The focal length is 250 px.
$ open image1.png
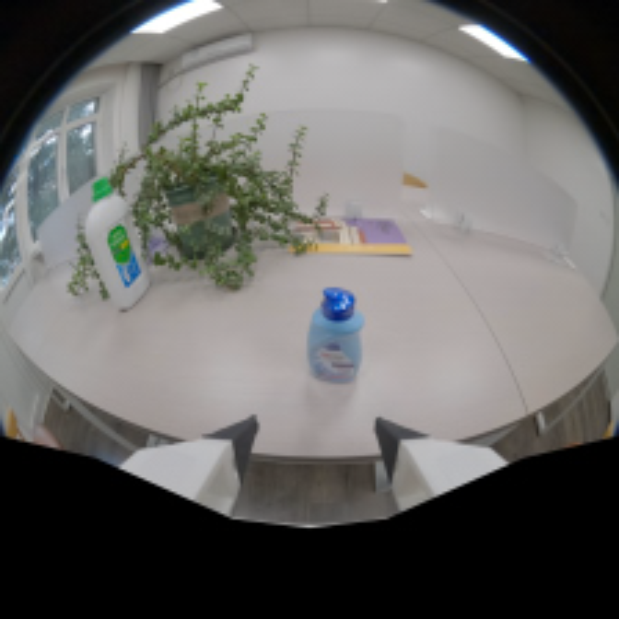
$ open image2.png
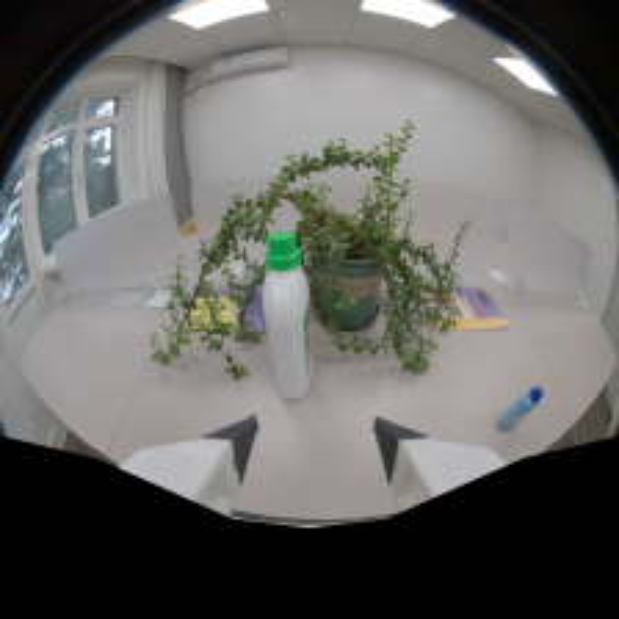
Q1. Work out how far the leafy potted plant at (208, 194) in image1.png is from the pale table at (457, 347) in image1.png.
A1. Looks like 47.0 centimeters.

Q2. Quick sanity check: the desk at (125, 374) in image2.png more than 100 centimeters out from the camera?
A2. No

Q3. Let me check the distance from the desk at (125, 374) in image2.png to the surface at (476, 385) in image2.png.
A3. Just about 73.9 centimeters.

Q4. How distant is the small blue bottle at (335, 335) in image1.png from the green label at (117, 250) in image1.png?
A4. I'd say 39.5 centimeters.

